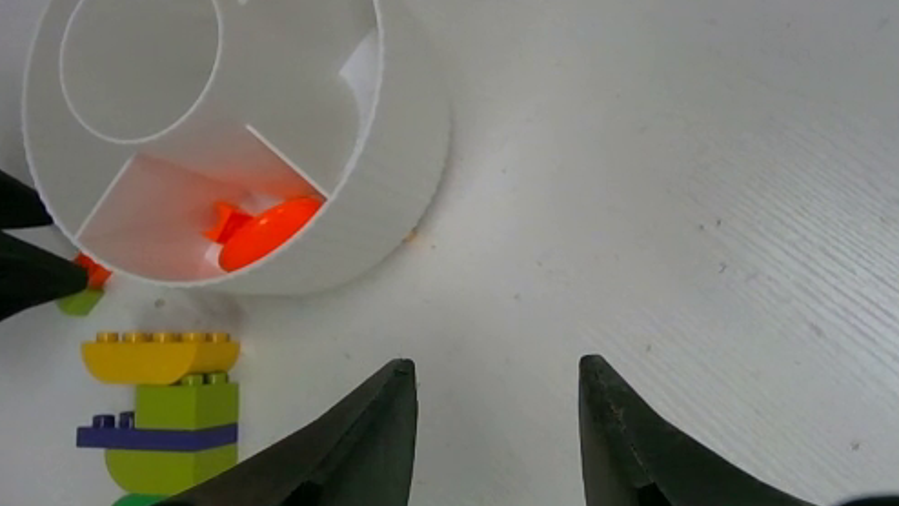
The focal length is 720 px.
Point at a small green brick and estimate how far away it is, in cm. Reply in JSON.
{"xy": [204, 401], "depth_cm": 31.9}
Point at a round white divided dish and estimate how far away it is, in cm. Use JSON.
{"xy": [224, 57], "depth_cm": 22.2}
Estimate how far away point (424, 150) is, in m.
0.275
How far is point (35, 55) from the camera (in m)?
0.270
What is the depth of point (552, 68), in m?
0.318
